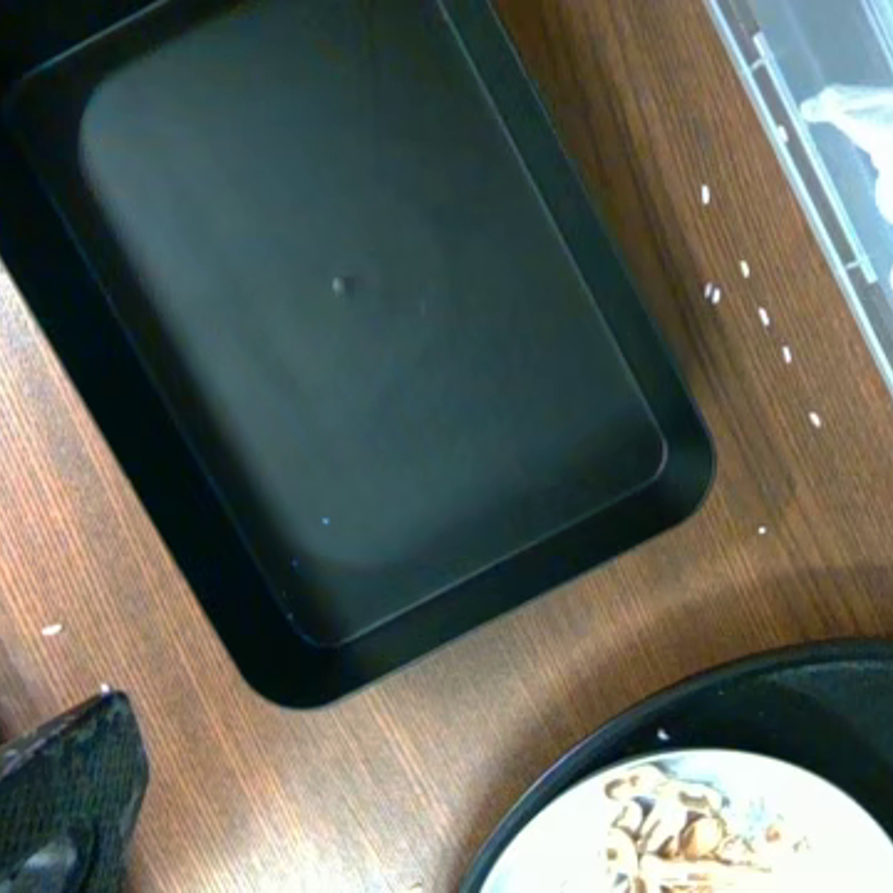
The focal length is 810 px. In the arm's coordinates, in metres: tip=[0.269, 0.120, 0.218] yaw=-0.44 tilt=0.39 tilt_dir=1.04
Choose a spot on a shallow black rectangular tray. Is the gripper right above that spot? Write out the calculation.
Shallow black rectangular tray: pixel (365, 373)
Going straight down, the gripper lands at: (515, 495)
Gap right in the picture ≈ -0.060 m
Gap up in the picture ≈ 0.047 m
Picture right, in the arm's axes = (cos(yaw), sin(yaw)) = (cos(-0.44), sin(-0.44)) = (0.905, -0.426)
Picture up, in the arm's axes = (-sin(yaw), cos(yaw)) = (0.426, 0.905)
Move = gap right · picture right + gap up · picture up = -0.060 · (0.905, -0.426) + 0.047 · (0.426, 0.905) = (-0.034, 0.068) m
Goal = tip + move = (0.269, 0.120) + (-0.034, 0.068) = (0.235, 0.188) m
Distance to move = √((-0.034)² + 0.068²) = 0.076 m
Lined up (within 0.02 m)? 0.076 ≥ 0.02, so no
